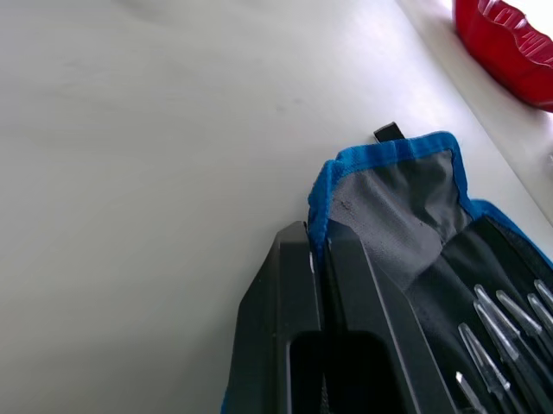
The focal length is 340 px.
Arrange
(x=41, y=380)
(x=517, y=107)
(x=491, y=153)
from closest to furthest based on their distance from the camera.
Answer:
(x=41, y=380)
(x=491, y=153)
(x=517, y=107)

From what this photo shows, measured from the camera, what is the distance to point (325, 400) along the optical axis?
0.06m

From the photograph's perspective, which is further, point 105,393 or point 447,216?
point 447,216

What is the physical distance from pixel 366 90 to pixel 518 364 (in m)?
0.16

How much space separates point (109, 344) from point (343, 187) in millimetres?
83

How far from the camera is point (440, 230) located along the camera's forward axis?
14.7 centimetres

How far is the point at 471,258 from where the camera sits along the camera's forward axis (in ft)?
0.48

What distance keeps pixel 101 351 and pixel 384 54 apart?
10.52 inches

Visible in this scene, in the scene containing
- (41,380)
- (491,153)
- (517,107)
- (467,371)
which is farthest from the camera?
(517,107)

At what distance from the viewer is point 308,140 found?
0.477ft

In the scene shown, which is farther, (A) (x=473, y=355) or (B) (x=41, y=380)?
(A) (x=473, y=355)

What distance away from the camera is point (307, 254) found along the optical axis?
0.07 meters

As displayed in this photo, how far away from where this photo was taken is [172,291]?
87 mm

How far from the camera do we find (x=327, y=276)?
0.07 m

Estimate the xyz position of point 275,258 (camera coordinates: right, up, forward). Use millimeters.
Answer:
(0, -12, 76)

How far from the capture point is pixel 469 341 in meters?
0.12

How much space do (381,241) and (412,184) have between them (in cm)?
4.2

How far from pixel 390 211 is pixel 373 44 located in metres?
0.19

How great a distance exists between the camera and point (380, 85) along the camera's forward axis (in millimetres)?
221

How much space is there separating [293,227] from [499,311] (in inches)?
4.03

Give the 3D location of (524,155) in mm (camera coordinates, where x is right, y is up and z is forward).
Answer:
(207, 43, 278)

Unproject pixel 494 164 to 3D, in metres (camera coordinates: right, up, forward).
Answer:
(0.157, 0.030, 0.240)

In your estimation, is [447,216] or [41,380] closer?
[41,380]
